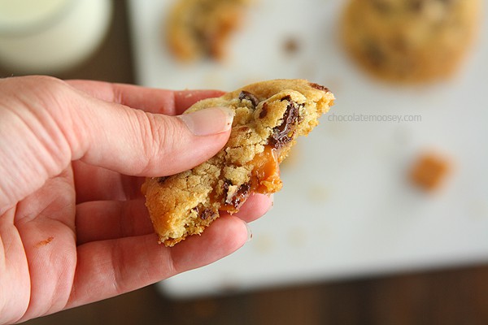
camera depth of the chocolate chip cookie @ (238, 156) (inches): 10
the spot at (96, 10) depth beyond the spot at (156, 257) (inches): 4
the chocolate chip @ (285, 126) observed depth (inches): 10
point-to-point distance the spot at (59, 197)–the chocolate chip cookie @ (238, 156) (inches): 3
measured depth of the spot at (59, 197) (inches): 11
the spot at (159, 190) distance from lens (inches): 10
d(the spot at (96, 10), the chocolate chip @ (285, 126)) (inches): 6
